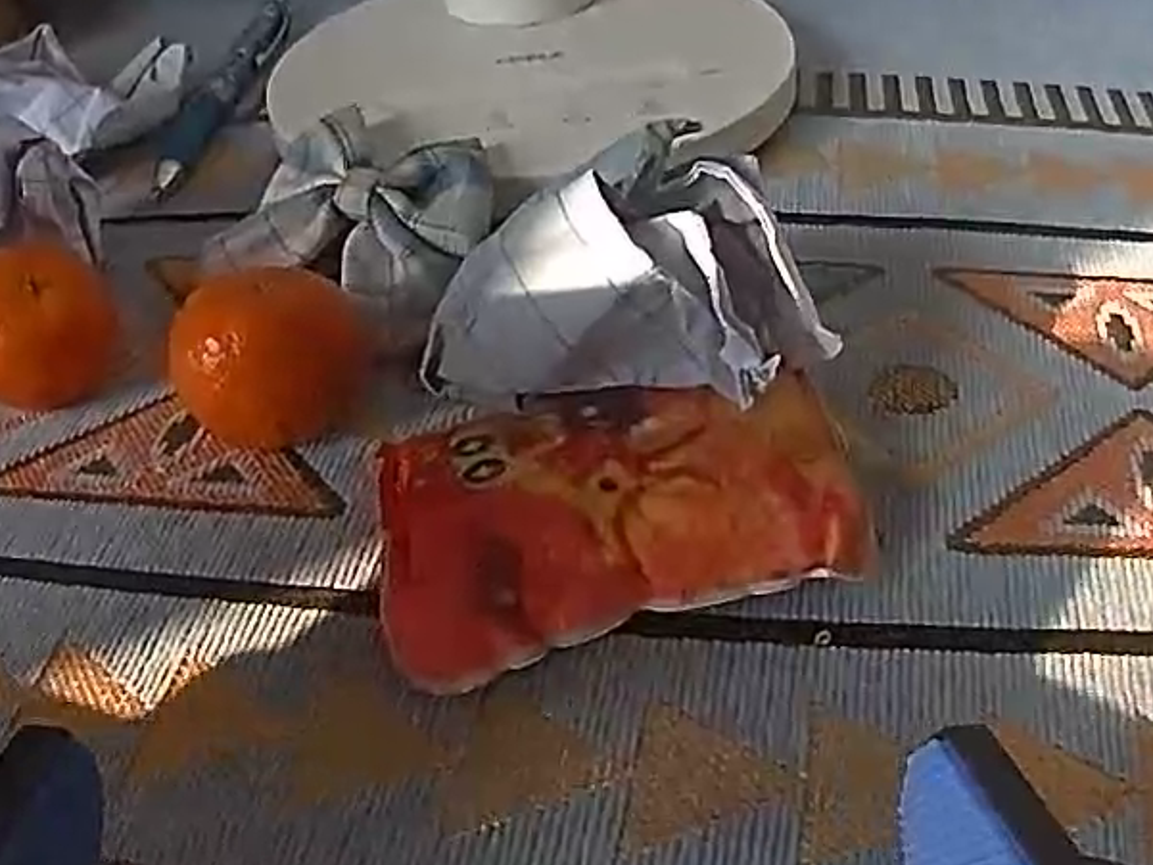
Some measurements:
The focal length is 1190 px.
### What's the distance from my viewpoint to the red snack packet? Tell me briefly.
The z-distance from the camera to the red snack packet is 188 millimeters.

